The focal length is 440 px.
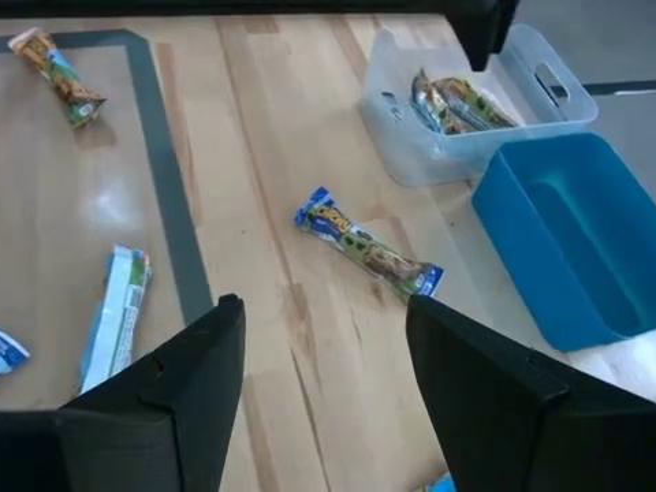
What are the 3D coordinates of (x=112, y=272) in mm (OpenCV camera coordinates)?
(-155, 19, 308)

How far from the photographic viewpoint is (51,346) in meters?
0.30

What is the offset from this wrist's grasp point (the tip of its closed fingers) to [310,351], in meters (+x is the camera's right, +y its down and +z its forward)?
(-0.016, 0.063, 0.231)

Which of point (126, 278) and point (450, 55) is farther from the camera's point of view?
point (450, 55)

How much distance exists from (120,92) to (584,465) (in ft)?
1.54

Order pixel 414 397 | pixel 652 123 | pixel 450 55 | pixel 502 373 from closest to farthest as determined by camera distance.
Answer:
1. pixel 502 373
2. pixel 414 397
3. pixel 450 55
4. pixel 652 123

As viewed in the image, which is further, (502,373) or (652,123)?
(652,123)

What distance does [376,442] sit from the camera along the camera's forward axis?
1.049ft

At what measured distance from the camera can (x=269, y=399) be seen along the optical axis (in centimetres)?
31.6

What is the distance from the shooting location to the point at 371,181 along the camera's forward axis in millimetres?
438

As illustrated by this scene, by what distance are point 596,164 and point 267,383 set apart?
1.236ft

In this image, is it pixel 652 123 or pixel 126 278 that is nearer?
pixel 126 278

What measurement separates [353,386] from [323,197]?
157 mm

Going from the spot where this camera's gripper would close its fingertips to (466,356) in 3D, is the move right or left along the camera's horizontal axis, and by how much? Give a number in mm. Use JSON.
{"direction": "right", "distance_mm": 22}

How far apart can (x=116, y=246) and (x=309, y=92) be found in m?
0.27

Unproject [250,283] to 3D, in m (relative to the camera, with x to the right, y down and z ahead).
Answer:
(-0.063, 0.030, 0.356)

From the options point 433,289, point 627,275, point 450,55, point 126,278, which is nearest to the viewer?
point 126,278

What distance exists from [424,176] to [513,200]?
3.42 inches

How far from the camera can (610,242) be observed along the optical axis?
0.45 meters

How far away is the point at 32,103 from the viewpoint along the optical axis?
1.286ft

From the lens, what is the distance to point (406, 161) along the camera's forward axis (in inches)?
16.89

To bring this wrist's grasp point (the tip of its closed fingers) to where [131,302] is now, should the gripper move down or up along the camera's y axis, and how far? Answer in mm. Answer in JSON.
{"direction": "down", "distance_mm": 22}

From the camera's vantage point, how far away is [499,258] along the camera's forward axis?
0.43 metres

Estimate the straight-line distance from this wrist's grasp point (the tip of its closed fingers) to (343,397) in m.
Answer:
0.24

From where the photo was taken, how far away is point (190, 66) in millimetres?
460

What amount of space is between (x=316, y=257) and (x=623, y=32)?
2859 millimetres

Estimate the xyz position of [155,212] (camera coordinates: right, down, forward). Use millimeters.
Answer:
(-147, -28, 367)
